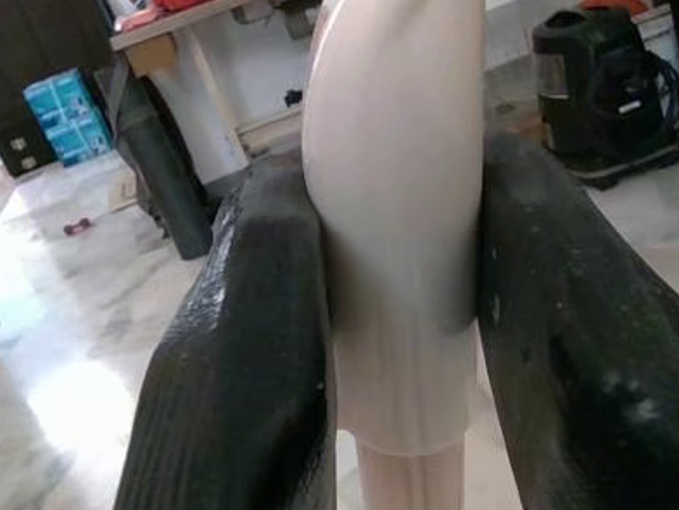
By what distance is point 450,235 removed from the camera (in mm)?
81

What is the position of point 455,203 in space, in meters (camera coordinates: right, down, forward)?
(0.013, -0.006, 0.078)

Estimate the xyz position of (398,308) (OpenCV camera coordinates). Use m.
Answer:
(0.007, 0.006, 0.086)

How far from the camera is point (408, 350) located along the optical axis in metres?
0.092

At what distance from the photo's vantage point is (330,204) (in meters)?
0.078

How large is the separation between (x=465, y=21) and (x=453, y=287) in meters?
0.033

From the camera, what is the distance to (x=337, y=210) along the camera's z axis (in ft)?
0.256

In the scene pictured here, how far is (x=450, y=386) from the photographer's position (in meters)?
0.100

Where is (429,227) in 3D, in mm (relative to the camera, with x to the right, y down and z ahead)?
(10, -3, 79)

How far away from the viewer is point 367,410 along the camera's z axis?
4.03 inches

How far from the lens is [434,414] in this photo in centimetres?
10.3

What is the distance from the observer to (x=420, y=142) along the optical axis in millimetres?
72

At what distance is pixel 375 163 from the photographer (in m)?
0.073
